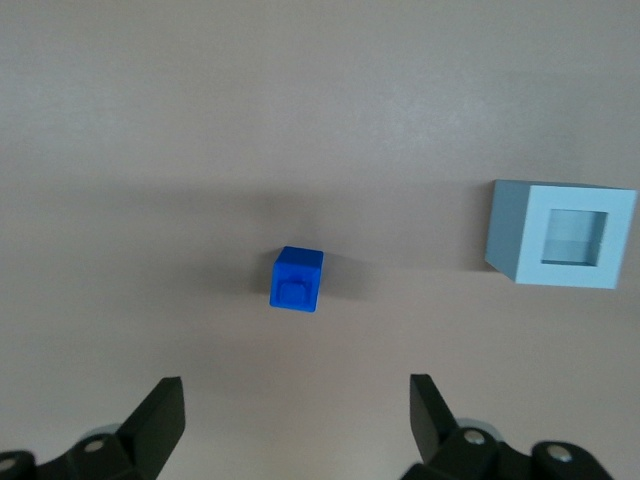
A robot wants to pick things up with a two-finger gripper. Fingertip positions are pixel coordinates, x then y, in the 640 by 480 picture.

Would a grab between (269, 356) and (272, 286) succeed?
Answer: No

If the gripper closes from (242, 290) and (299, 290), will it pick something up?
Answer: No

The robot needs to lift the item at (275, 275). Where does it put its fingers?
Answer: [[264, 275], [330, 284]]

